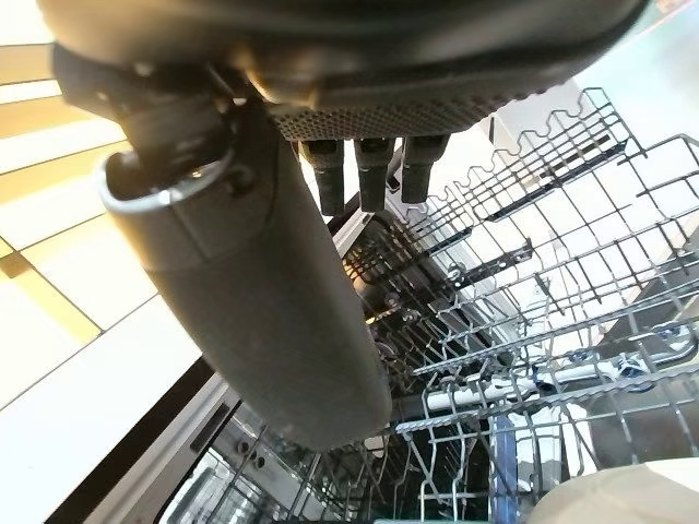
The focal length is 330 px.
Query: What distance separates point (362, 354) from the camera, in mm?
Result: about 81 mm
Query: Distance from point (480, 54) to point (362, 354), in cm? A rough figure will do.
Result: about 6 cm
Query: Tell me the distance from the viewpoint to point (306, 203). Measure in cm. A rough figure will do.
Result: about 6 cm
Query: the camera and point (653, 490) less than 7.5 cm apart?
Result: nope
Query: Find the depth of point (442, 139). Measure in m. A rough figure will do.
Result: about 0.11 m
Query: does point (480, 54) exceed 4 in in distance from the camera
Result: nope
